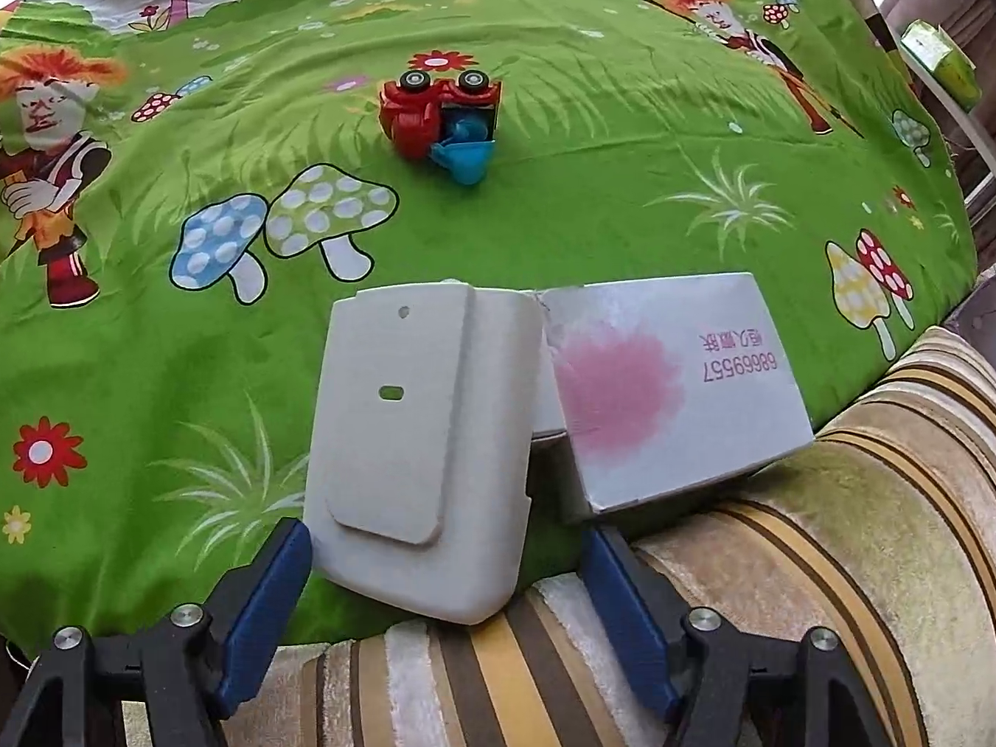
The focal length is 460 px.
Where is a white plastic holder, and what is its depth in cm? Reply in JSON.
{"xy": [416, 504], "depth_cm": 10.2}
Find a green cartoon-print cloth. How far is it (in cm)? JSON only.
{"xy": [171, 171], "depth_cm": 19.3}
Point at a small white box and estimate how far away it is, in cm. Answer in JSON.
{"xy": [679, 391], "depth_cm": 11.7}
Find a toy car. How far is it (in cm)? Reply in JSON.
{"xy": [445, 122], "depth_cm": 16.9}
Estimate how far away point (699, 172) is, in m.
0.188
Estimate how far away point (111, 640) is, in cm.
6.5
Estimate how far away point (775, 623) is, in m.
0.078
